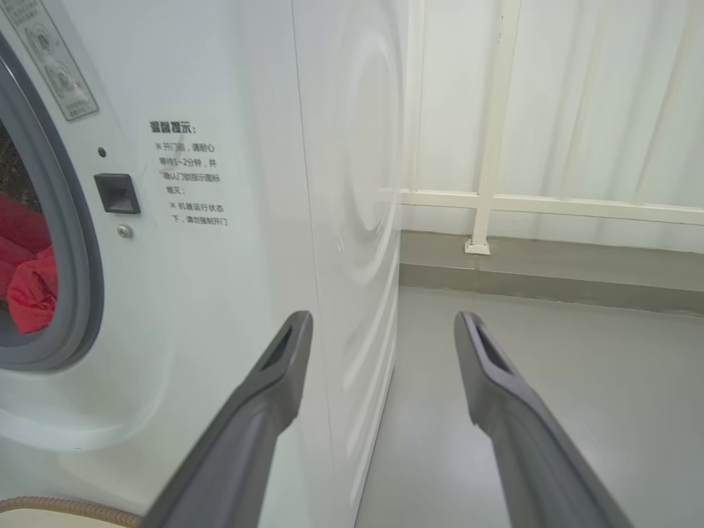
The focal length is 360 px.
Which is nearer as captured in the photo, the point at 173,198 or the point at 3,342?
the point at 173,198

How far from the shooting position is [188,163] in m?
0.155

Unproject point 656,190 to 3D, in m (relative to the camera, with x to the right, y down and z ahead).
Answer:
(0.791, -0.192, 0.870)

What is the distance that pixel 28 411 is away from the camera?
33.5cm

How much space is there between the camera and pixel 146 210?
7.66 inches

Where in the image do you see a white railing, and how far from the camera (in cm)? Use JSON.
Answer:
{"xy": [490, 125], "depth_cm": 85.0}

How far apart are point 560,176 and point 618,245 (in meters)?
0.315

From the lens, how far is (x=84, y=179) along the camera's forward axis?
199mm

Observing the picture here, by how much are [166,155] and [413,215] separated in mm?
953

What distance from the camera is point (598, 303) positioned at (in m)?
0.908

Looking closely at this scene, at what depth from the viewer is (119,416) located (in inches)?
11.51

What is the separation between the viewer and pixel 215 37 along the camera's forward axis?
0.425ft

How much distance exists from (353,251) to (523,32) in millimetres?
816

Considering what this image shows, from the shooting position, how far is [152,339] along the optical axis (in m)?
0.239

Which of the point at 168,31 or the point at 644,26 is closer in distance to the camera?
the point at 168,31

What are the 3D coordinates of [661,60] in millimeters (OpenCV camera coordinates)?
(702, -464, 747)

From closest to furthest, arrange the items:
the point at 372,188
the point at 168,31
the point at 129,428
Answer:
the point at 168,31 → the point at 129,428 → the point at 372,188

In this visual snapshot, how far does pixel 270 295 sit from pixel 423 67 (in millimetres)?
874
